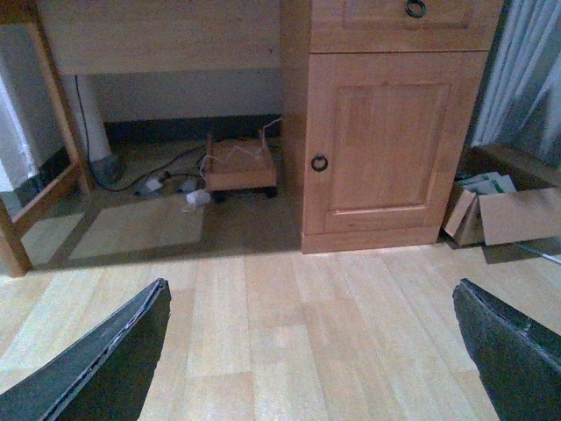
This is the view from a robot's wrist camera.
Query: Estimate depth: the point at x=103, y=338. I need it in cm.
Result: About 7.4 cm.
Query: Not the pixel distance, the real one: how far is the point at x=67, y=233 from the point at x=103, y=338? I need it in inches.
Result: About 48.5 in.
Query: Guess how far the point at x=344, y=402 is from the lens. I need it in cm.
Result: About 62.5 cm.
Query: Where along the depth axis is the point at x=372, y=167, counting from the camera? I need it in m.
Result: About 0.919 m.
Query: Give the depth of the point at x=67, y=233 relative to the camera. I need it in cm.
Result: About 111.9 cm.
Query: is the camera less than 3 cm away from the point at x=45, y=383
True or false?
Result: False.
